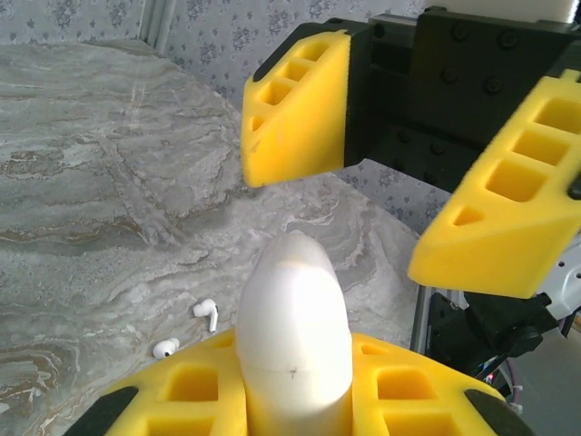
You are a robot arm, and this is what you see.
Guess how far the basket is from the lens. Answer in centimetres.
I'd need a view that shows the basket, and this one doesn't.
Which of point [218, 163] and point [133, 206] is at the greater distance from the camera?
Point [218, 163] sits farther back.
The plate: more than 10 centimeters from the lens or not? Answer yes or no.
I don't see the plate anywhere in the frame.
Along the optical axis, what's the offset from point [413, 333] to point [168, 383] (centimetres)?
That's about -41.2 centimeters.
